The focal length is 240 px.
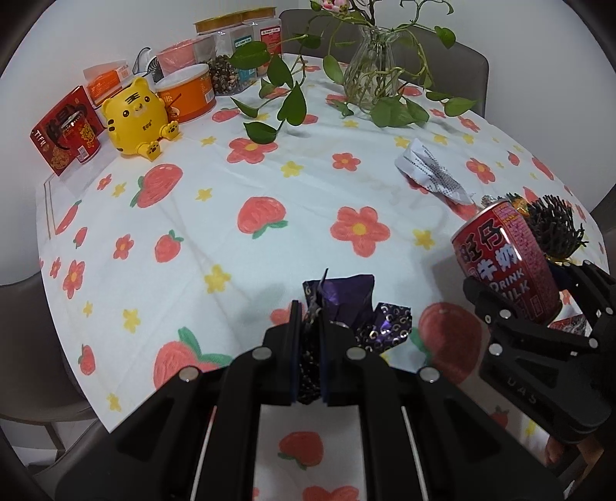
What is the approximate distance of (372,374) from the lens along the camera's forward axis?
0.064m

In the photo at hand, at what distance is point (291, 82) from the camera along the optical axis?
10.42 inches

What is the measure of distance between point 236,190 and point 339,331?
0.681ft

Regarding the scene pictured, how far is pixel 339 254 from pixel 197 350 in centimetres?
15.0

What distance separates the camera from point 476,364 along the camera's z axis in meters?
0.158

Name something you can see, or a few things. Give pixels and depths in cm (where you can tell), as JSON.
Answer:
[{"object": "tablecloth", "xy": [193, 239], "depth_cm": 21.8}, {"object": "red carton", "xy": [53, 142]}, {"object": "crumpled purple foil wrapper", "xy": [347, 305], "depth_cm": 13.7}, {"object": "orange tub", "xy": [187, 93], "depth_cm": 28.6}]

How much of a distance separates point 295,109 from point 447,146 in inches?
9.35

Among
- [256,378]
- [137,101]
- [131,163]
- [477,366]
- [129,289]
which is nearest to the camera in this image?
[256,378]

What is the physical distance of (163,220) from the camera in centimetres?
23.0

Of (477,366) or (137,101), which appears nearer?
(477,366)

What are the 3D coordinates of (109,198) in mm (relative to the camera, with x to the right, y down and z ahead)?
(-299, -78, 253)

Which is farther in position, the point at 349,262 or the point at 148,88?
the point at 148,88

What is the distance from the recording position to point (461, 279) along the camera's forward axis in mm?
199

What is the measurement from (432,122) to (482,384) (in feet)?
1.308

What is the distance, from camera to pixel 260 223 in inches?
8.92

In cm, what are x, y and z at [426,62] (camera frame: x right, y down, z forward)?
(16.6, -26.9, 22.6)

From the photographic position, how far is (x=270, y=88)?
1.145 feet

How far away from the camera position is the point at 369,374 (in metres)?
0.064
